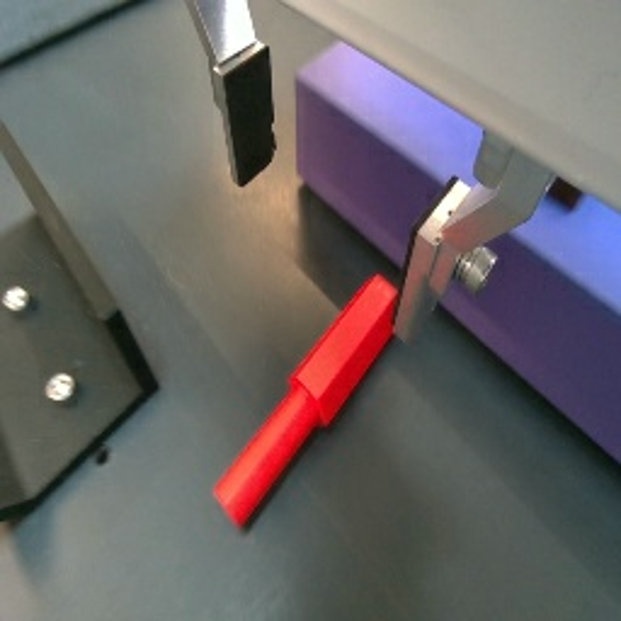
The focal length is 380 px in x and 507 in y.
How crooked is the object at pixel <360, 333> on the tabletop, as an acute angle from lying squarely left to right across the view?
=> 48 degrees.
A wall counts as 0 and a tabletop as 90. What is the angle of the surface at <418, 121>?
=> 90 degrees.
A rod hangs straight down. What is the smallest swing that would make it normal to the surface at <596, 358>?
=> 90 degrees.
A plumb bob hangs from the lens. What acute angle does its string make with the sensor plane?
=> 55 degrees.
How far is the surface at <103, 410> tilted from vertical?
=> 89 degrees.
